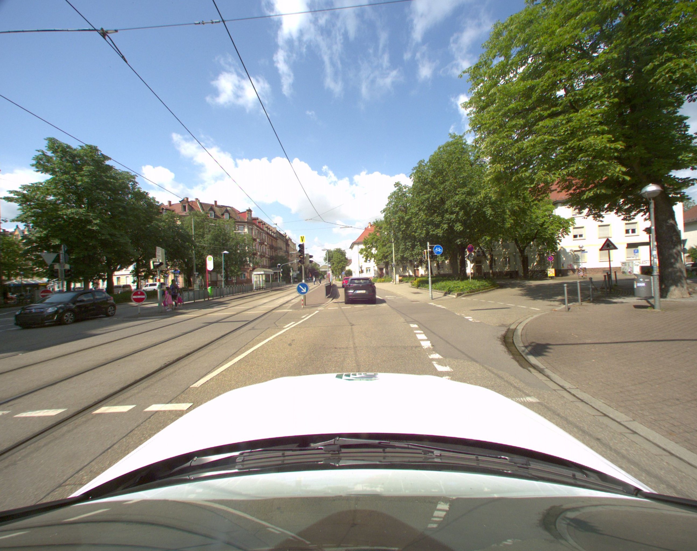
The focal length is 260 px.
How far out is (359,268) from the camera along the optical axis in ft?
228

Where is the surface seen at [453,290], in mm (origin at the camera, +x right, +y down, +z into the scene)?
(6682, 1128, 17434)

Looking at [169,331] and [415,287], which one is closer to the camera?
[169,331]

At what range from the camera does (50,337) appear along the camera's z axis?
8253 millimetres

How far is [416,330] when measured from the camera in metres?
7.11

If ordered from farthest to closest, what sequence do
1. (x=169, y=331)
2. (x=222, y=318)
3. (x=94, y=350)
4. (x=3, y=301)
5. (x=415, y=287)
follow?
(x=3, y=301)
(x=415, y=287)
(x=222, y=318)
(x=169, y=331)
(x=94, y=350)

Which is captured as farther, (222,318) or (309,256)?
(309,256)

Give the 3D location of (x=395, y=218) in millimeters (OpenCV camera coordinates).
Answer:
(3606, -4765, 22541)

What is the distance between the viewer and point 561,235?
3155cm

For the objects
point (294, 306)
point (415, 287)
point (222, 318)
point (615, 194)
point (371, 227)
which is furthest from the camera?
point (371, 227)

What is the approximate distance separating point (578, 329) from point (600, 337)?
2.74ft

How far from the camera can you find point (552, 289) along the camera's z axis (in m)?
17.8

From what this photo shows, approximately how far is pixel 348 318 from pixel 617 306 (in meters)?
9.16

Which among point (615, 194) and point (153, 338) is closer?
point (153, 338)

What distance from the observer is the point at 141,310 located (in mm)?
17062

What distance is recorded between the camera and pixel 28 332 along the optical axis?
31.5 feet

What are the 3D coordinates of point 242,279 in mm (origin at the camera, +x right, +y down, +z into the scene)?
(-27168, 1472, 63763)

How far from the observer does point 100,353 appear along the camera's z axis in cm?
590

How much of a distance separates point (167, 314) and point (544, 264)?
1776 inches

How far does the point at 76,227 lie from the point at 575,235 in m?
57.1

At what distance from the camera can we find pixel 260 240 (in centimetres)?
7348

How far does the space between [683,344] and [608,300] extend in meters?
7.32

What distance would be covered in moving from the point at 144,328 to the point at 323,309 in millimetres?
6948
